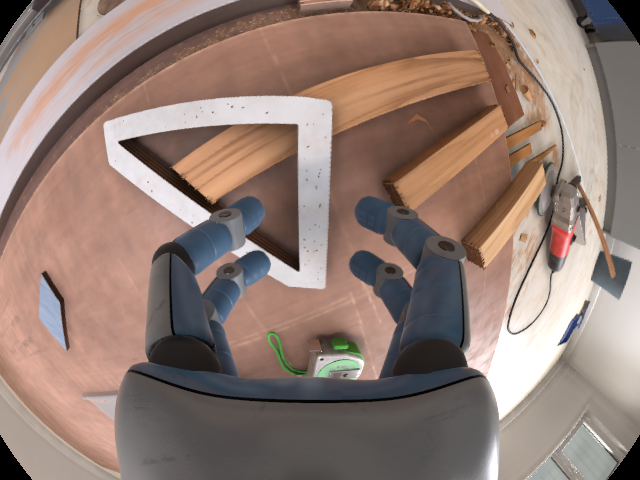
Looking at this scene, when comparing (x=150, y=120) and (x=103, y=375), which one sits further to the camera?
(x=103, y=375)

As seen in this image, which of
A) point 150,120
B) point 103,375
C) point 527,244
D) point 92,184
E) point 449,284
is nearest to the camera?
point 449,284

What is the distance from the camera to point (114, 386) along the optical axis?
0.231 m

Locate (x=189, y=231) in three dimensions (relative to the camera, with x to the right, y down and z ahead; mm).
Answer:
(-56, -4, 86)

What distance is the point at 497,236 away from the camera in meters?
0.236

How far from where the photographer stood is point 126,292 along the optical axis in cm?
19.6

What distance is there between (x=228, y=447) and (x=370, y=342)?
302mm

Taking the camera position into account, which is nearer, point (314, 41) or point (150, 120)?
point (150, 120)

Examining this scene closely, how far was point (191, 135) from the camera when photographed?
16.9 cm

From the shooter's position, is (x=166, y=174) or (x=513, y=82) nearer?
(x=166, y=174)

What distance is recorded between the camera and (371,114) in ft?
0.565

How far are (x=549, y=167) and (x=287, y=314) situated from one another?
0.554 meters

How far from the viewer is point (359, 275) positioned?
0.137m

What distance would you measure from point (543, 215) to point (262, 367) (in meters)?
0.646

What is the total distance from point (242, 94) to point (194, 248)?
164 millimetres

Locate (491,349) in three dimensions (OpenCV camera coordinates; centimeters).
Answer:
(43.3, 27.6, 40.7)

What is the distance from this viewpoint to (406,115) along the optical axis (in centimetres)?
20.3

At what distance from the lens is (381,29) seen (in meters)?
0.166

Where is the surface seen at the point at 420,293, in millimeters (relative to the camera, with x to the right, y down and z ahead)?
(30, 16, 61)

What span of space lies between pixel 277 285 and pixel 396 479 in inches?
8.78

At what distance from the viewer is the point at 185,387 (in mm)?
28

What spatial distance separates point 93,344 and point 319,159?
1.411 feet

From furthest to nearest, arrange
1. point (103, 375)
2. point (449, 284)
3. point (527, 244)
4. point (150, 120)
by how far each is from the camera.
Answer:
point (527, 244) > point (103, 375) > point (150, 120) > point (449, 284)
